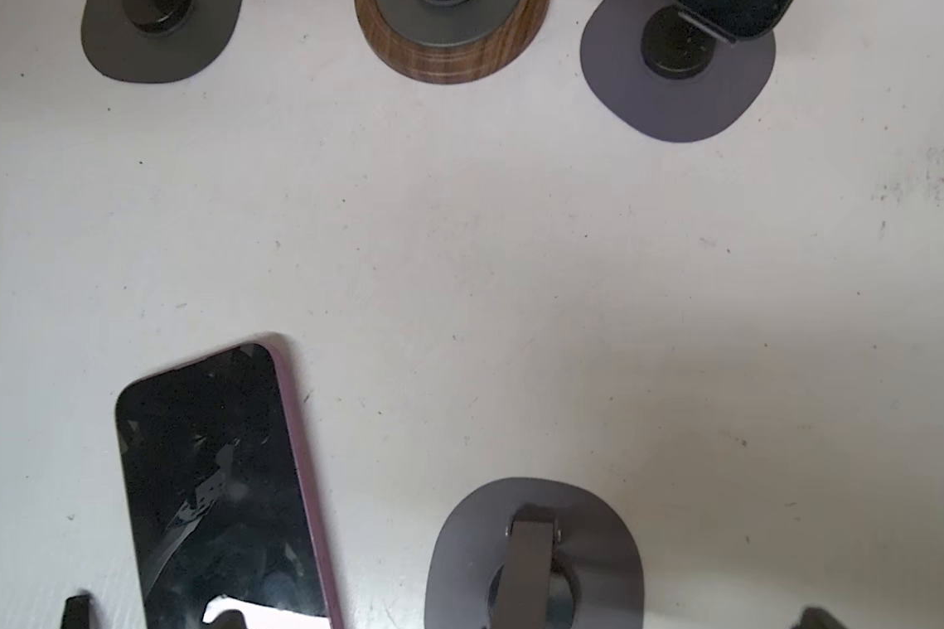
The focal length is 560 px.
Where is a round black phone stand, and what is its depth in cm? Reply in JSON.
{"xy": [680, 82], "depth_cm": 25.7}
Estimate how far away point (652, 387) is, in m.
0.230
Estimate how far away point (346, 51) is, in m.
0.277
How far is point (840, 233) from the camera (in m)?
0.238
